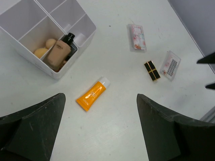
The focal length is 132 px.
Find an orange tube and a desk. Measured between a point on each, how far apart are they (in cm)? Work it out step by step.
Orange tube: at (91, 98), depth ≈ 38.6 cm
Desk: at (120, 134), depth ≈ 40.2 cm
Offset across the image ≈ 14.4 cm
Depth offset = 40.2 − 38.6 = 1.6 cm
Straight-line distance = √(offset across the image² + depth offset²) = √(14.4² + 1.6²) = 14.5 cm
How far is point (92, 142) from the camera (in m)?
0.371
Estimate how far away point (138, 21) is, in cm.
55.2
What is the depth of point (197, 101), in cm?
53.4
